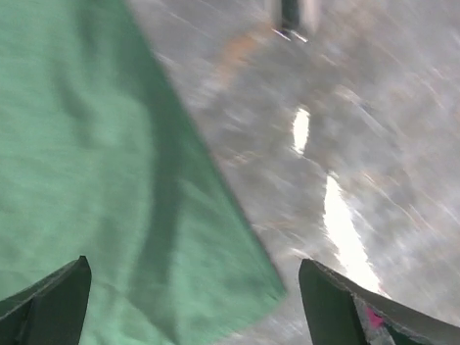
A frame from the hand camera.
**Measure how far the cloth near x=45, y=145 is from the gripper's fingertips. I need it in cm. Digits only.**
11.4

